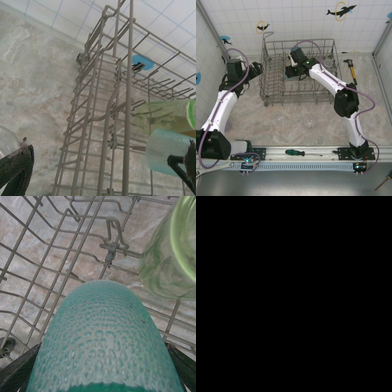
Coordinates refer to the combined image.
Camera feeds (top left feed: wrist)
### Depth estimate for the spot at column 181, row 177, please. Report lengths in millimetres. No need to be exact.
222

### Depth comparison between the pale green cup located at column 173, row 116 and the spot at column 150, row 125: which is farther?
spot at column 150, row 125

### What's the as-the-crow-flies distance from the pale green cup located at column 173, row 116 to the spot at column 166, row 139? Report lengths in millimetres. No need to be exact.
68

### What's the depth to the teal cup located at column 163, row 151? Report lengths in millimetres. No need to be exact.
268

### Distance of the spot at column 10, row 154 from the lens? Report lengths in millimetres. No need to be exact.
80

